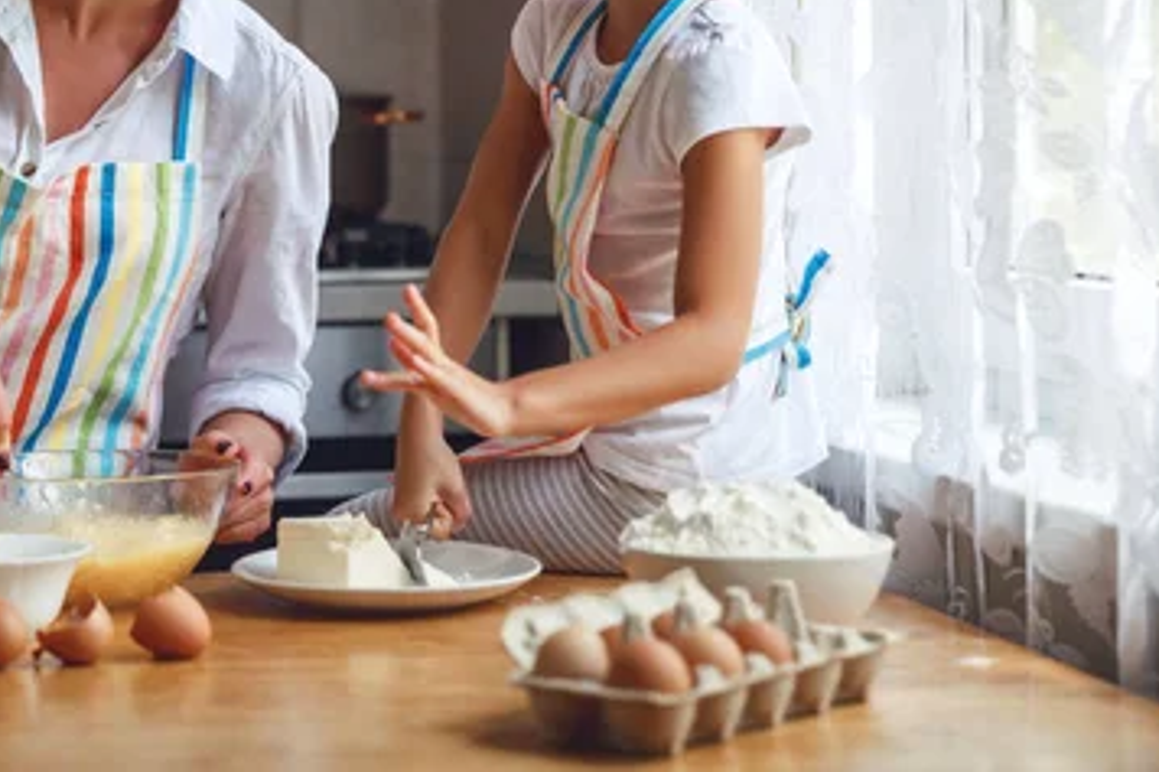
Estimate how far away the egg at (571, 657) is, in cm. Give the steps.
Edges: (533, 660), (611, 660)
Real size ≈ 3.9 cm
Apparent size = 611 - 533 = 78 px
Focal length ≈ 2190 px
Distance = focal length · real size / apparent size = 2190 · 3.9 / 78 = 109.5 cm
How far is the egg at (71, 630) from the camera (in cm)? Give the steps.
Edges: (39, 634), (112, 634)
Real size ≈ 4.3 cm
Apparent size = 112 - 39 = 73 px
Distance = focal length · real size / apparent size = 2190 · 4.3 / 73 = 129.0 cm
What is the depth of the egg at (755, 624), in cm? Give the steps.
Edges: (726, 591), (794, 661)
Real size ≈ 5.0 cm
Apparent size = √((794 - 726)² + (661 - 591)²) = 98 px
Distance = focal length · real size / apparent size = 2190 · 5.0 / 98 = 111.7 cm
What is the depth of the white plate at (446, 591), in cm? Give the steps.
Edges: (236, 580), (542, 564)
Real size ≈ 20.0 cm
Apparent size = √((542 - 236)² + (580 - 564)²) = 306 px
Distance = focal length · real size / apparent size = 2190 · 20.0 / 306 = 143.1 cm
